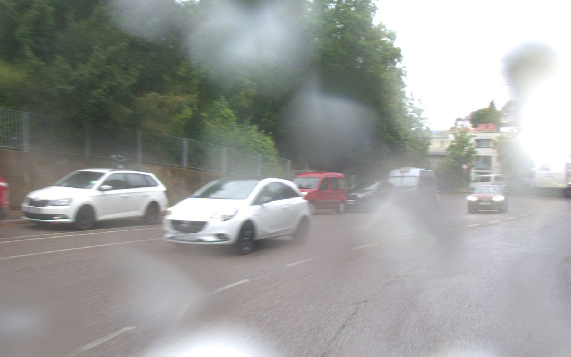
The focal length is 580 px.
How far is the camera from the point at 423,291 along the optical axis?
8.08 m

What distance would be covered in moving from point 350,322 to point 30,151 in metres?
14.7

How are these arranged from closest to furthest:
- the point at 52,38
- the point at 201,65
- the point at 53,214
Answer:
the point at 53,214 → the point at 52,38 → the point at 201,65

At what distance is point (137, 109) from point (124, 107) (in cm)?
46

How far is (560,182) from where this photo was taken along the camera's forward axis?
4904 cm

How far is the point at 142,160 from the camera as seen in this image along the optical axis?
22.8 metres

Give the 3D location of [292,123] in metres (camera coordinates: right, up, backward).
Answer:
(0.45, 3.17, -34.73)

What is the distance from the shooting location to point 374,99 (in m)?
36.6

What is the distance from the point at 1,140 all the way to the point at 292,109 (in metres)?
19.6

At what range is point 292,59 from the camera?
116 feet

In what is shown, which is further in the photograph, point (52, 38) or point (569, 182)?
point (569, 182)

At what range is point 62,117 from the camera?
19232 mm

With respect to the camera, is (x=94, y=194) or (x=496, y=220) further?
(x=496, y=220)

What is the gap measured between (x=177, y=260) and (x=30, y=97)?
13.4 meters

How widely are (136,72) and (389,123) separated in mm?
22451

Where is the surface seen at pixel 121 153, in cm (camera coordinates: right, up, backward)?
(-629, 90, -2217)

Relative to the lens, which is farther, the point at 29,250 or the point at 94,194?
the point at 94,194

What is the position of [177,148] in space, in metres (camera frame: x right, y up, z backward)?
(-4.52, 1.18, -24.25)

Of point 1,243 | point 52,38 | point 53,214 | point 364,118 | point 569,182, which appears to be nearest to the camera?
point 1,243

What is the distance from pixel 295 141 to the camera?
1664 inches

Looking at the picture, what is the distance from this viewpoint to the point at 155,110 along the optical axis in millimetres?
20239

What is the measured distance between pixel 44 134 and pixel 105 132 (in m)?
2.82

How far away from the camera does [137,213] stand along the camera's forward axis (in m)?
15.7
